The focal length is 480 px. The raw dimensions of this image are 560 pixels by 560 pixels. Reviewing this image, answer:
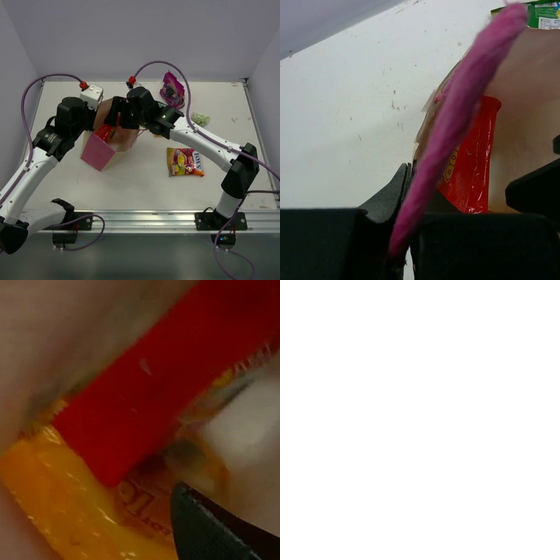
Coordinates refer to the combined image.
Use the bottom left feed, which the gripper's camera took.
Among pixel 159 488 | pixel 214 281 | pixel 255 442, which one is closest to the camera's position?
pixel 214 281

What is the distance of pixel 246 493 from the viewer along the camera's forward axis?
1.169ft

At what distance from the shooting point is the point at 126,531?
239mm

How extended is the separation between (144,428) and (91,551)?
0.221 feet

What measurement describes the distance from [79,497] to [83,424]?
3.8 cm

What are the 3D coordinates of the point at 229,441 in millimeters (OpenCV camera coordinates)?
(69, 17, 388)

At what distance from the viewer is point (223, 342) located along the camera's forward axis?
0.796ft

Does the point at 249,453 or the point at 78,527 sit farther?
the point at 249,453

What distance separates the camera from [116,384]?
0.247 meters

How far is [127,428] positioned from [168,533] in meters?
0.059

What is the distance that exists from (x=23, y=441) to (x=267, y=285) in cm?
14.1

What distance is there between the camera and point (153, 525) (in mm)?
250

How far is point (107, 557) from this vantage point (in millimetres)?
235

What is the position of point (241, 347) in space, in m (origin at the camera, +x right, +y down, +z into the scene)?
(0.049, -0.035, 0.244)

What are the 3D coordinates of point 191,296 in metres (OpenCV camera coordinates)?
(0.024, -0.060, 0.239)

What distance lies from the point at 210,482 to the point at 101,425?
12.6cm

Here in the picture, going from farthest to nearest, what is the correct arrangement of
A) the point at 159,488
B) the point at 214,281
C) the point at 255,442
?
the point at 255,442 → the point at 159,488 → the point at 214,281

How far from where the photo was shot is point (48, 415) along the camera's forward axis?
0.256m

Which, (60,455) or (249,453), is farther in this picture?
(249,453)

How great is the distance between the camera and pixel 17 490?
240 millimetres

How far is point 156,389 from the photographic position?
0.812 feet
